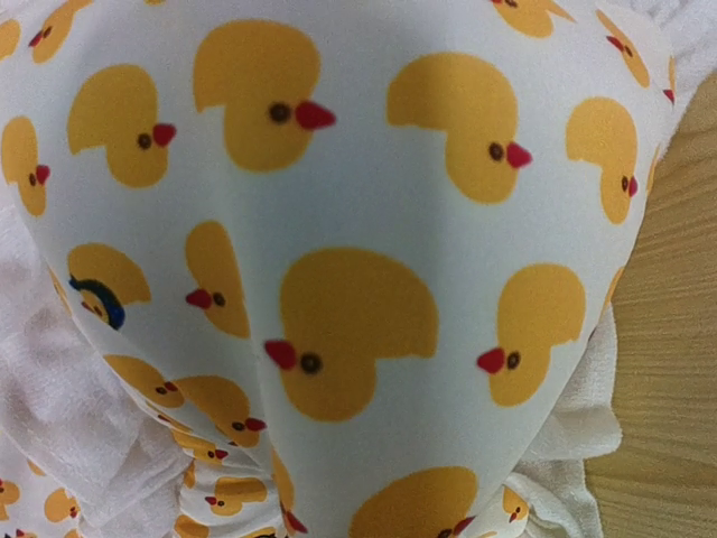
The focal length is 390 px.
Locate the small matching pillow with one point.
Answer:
(359, 280)

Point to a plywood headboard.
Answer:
(663, 336)

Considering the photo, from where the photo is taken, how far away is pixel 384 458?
68 millimetres
